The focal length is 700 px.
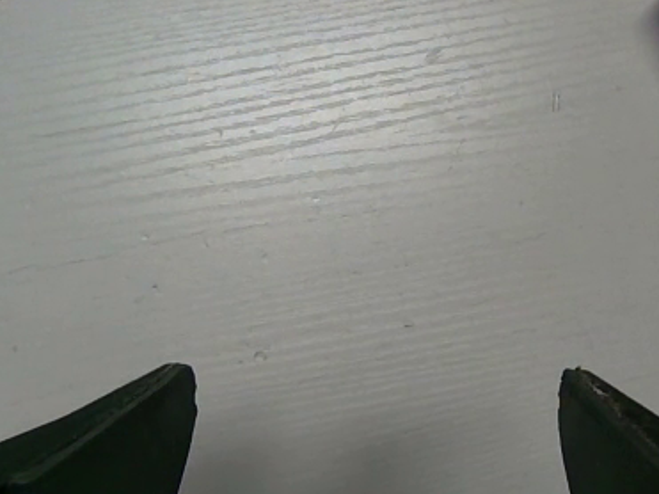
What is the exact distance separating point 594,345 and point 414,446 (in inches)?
3.09

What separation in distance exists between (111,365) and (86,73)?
9.9 cm

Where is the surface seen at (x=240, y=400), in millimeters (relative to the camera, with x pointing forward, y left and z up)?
(248, 31, -55)

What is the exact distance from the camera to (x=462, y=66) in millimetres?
255

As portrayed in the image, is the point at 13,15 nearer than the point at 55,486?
No

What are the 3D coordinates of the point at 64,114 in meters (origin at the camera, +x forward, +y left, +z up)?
(0.247, 0.088, 0.044)

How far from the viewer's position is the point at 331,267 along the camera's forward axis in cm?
25.1

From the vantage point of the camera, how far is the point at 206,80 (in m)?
0.250

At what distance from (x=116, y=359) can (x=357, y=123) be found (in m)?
0.118

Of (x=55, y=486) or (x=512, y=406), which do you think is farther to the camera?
(x=512, y=406)

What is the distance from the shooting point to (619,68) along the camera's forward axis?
25.9cm

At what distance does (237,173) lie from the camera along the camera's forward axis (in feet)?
0.820

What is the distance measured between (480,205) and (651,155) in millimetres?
70

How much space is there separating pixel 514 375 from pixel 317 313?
7.7cm

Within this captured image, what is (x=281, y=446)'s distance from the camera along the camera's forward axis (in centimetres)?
24.8

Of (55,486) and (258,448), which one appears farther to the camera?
(258,448)

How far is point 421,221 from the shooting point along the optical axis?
25.3cm

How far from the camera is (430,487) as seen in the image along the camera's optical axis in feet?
0.823

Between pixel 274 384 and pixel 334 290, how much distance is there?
40 mm

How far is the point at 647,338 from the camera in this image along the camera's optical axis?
25.7 centimetres

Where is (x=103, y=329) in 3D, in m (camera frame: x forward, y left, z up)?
(0.246, 0.077, -0.029)
